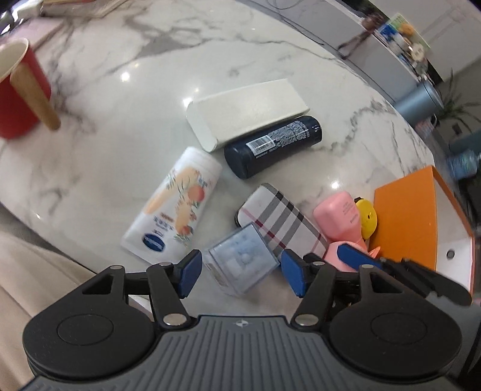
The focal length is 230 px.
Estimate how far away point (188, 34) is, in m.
0.283
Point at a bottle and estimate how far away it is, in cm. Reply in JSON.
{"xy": [258, 151], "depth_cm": 22.2}
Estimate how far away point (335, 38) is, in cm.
118.5
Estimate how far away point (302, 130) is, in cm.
25.4
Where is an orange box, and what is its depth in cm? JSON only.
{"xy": [423, 224], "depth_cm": 20.6}
